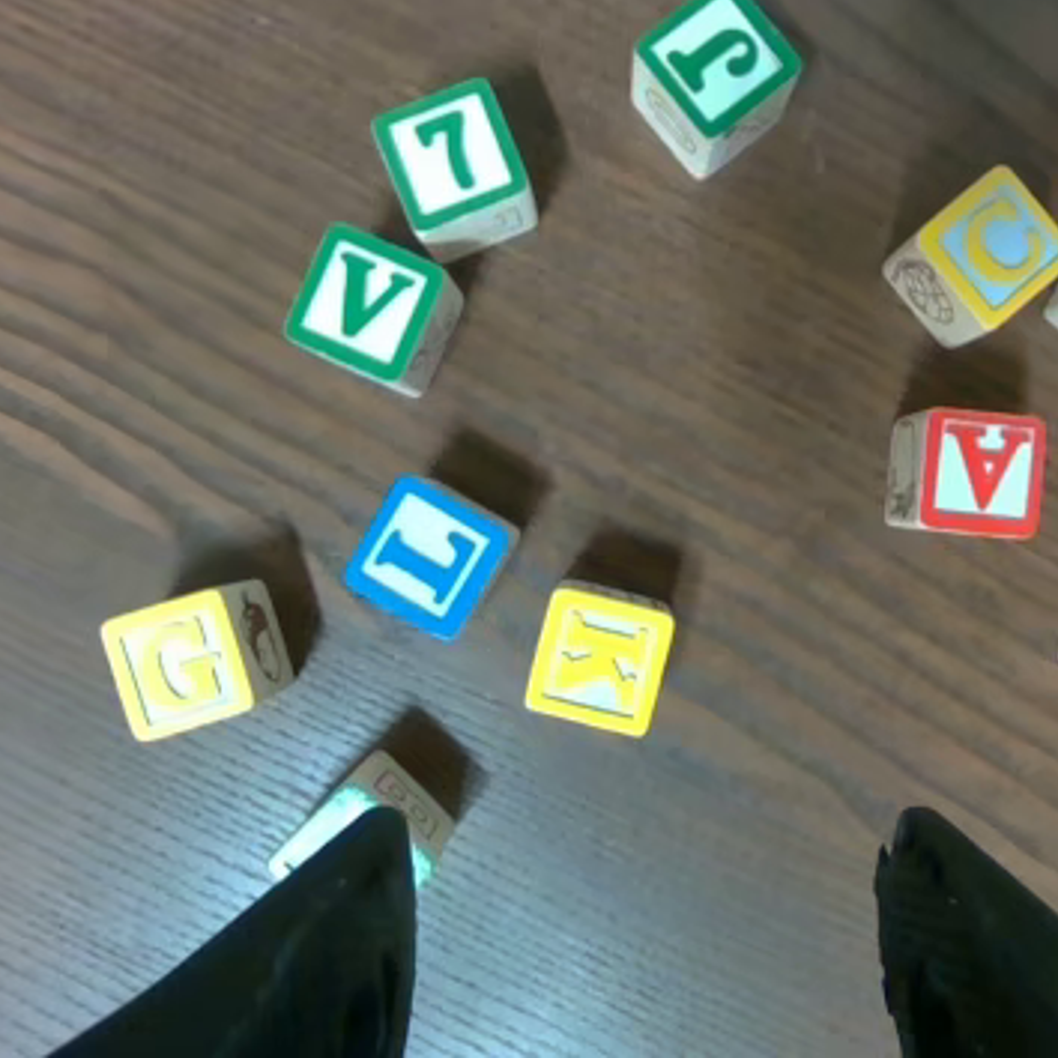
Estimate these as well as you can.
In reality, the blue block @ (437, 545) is 31 mm wide.
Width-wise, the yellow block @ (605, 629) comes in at 30 mm.
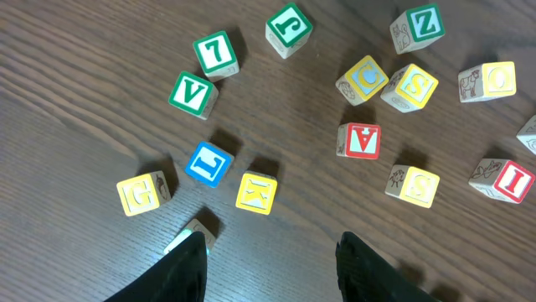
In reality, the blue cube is 30 mm wide.
